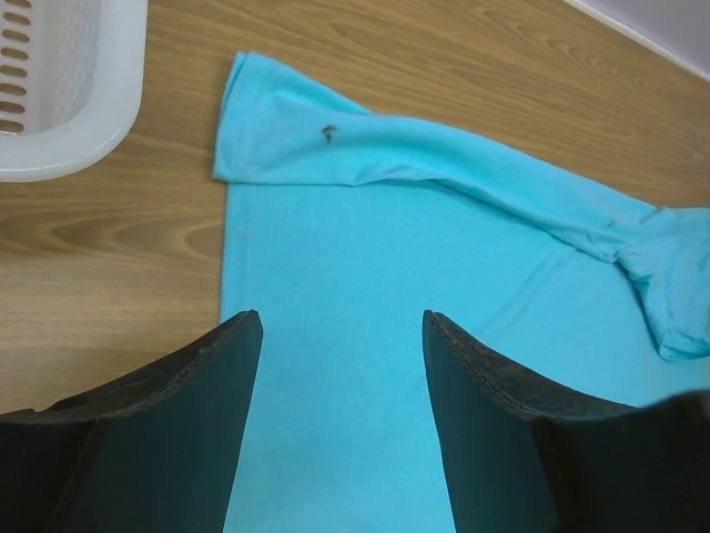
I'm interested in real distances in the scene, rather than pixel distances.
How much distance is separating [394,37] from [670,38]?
0.474 meters

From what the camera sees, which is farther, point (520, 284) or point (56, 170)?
point (520, 284)

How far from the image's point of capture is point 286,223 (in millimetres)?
274

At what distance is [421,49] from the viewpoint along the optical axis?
1.178 ft

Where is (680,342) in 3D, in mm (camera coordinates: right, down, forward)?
(353, 76, 470)

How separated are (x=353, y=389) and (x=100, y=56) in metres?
0.215

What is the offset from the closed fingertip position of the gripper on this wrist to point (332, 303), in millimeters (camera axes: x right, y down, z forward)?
(-11, 4, 131)

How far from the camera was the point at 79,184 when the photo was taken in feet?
0.730

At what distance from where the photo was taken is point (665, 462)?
0.039 m

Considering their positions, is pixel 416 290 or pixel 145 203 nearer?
pixel 145 203

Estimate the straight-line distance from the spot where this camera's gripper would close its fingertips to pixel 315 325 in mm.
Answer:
125

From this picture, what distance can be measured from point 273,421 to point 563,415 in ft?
0.701

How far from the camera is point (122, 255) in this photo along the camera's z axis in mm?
227

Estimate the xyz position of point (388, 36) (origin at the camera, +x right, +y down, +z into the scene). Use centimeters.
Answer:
(2.4, -18.9, 34.4)

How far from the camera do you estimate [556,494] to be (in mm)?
59

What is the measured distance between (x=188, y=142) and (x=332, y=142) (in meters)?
0.094

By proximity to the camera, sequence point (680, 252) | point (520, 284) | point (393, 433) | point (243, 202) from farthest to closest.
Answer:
point (680, 252) > point (520, 284) > point (393, 433) > point (243, 202)

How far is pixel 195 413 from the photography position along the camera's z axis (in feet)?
0.305

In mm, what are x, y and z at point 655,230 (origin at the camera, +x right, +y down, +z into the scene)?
(325, -46, 470)

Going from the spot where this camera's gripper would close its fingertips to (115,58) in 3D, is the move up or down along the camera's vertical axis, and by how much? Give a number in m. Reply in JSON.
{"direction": "up", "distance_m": 0.090}

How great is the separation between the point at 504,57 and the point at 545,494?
0.440 meters

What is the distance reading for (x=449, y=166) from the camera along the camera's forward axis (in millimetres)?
347

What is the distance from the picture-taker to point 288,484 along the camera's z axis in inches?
9.70

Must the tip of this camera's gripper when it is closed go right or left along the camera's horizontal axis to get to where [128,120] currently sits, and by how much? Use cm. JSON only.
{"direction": "left", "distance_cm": 7.2}

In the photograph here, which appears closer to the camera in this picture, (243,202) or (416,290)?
(243,202)

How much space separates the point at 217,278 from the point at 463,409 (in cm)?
18.6

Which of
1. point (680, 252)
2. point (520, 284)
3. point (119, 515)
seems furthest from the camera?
point (680, 252)
